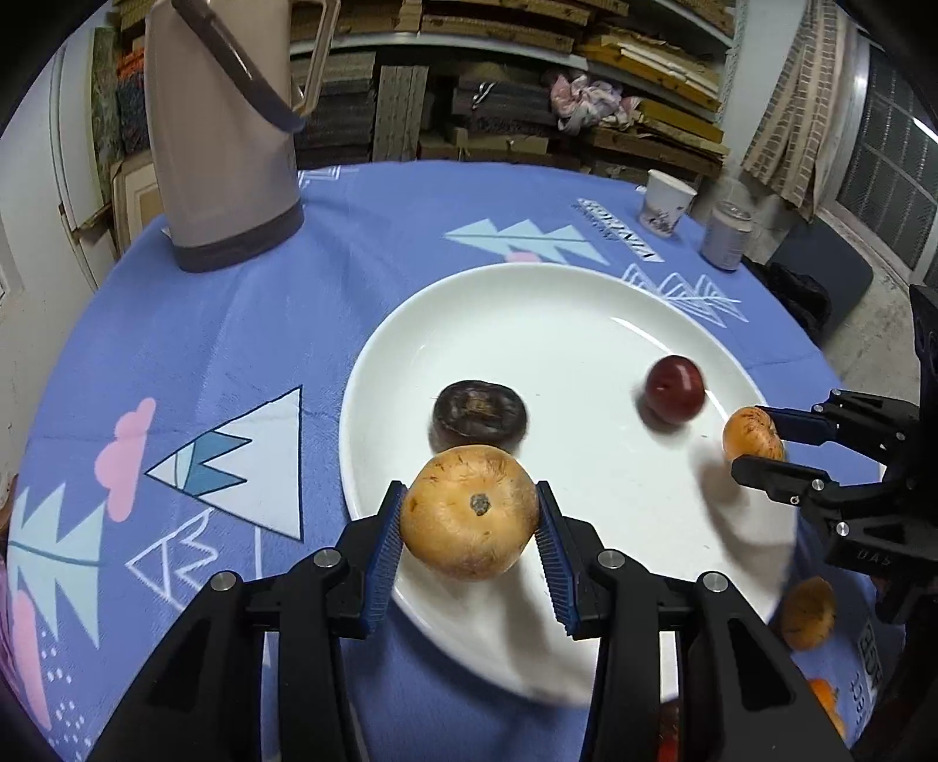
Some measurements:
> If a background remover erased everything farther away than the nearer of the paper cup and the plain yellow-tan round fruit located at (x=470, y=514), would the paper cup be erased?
yes
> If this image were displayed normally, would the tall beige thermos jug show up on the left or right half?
left
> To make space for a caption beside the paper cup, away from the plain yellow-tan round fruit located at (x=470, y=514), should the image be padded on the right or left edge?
right
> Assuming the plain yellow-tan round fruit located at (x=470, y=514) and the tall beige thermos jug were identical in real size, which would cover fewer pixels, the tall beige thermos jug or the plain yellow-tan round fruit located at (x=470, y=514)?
the tall beige thermos jug
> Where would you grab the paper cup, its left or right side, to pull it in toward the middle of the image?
left
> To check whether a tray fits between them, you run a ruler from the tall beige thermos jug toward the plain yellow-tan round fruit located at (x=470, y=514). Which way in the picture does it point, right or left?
right
